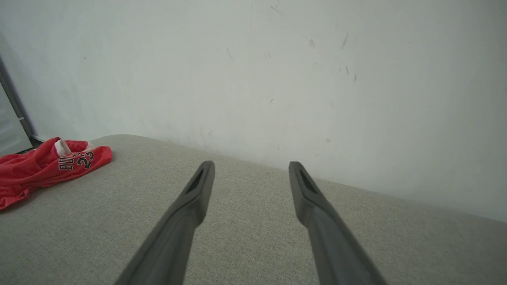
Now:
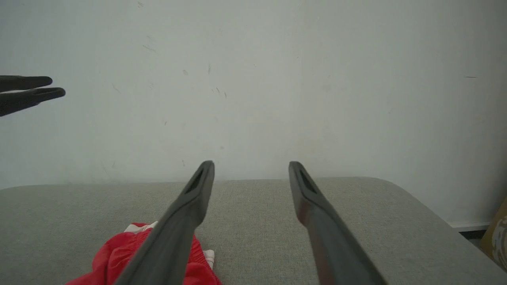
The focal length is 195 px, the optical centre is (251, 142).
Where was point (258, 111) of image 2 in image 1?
[393, 106]
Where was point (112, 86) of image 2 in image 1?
[225, 52]
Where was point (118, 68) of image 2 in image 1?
[235, 31]
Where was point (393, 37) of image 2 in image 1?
out of view
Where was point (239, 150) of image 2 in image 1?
[349, 148]
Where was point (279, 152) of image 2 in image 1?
[403, 163]
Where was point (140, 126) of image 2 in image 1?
[243, 99]
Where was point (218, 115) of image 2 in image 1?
[336, 102]
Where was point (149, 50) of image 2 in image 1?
[274, 12]
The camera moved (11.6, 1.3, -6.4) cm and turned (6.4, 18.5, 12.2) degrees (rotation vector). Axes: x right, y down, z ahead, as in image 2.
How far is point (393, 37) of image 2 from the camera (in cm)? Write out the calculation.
Match in image 1: out of view, so can't triangulate
Depth by eye ≈ 45.2 cm
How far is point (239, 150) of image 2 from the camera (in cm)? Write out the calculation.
Match in image 1: (349, 148)
Lens distortion: small
Without the rotation = (349, 148) rotated by (-6.4, -18.5, -12.2) degrees = (281, 156)
Disparity in x = 281 - 239 = 42 px
Pixels from centre = 281 - 251 = 30 px
Depth = (focal length × move right - pixels from centre × move ahead) / disparity = (195 × 11.6 - 30 × (-6.4)) / 42 = (2262 - (-192)) / 42 = 2454 / 42 = 58.4 cm
